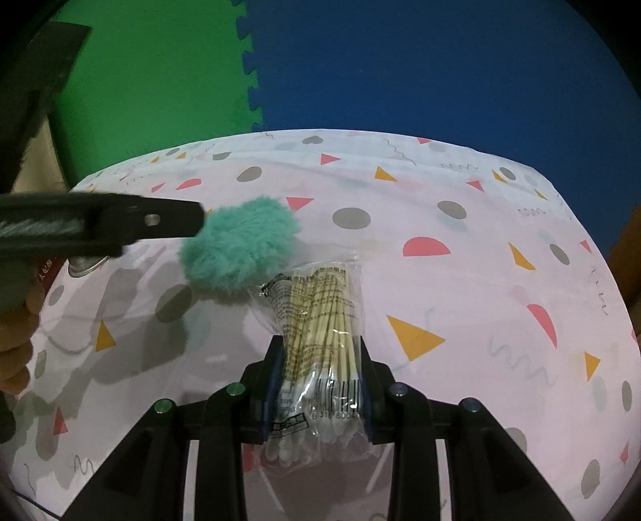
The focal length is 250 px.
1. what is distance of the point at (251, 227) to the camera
~14.0 centimeters
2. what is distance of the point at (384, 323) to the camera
~13.6 centimeters
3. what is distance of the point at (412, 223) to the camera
~19.3 centimeters
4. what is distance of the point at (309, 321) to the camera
~11.1 centimeters
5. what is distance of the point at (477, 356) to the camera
~11.6 centimeters
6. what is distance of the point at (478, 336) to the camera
~12.4 centimeters
